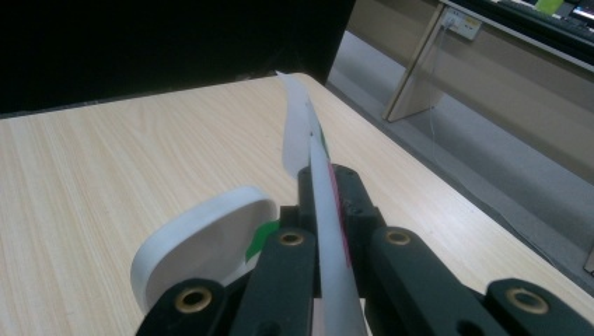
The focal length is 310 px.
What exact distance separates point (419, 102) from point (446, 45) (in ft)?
1.51

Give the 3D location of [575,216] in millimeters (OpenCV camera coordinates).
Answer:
(1524, 264, 1656)

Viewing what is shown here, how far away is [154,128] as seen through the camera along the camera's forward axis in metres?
0.42

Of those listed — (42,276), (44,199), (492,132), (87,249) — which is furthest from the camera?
(492,132)

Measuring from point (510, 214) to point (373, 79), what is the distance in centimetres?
121.4

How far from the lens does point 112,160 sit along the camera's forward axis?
1.191 ft

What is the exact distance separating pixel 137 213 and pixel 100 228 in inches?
1.43

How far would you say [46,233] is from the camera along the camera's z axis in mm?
284

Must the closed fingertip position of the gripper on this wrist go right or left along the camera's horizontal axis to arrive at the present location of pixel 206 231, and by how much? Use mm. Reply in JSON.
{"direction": "left", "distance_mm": 46}

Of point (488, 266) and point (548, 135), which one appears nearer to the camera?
point (488, 266)

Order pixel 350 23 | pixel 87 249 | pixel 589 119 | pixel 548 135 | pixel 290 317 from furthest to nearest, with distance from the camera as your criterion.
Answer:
1. pixel 350 23
2. pixel 548 135
3. pixel 589 119
4. pixel 87 249
5. pixel 290 317

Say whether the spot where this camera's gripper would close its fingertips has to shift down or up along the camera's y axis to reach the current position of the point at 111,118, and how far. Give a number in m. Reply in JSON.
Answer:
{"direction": "up", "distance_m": 0.075}

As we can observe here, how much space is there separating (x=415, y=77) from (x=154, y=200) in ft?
5.23

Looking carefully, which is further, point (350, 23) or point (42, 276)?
point (350, 23)

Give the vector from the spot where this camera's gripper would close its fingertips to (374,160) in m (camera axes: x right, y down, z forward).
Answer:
(0.117, -0.019, 0.378)

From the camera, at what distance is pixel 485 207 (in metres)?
1.53

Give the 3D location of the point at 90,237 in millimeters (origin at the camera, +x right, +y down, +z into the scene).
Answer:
(-199, 67, 291)

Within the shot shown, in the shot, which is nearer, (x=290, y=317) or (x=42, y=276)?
(x=290, y=317)

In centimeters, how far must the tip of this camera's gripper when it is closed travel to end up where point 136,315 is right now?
23.2

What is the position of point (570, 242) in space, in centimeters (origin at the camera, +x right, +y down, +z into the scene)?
(135.4, 37.0, 149.5)

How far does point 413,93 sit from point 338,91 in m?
0.46

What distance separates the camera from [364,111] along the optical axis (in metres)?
1.85

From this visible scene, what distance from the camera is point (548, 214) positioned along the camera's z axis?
1610 mm

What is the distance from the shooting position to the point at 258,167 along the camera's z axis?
1.351 ft

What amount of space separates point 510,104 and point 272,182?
1.45 m

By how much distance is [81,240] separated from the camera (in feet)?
0.94

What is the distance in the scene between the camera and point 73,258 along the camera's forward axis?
0.27 m
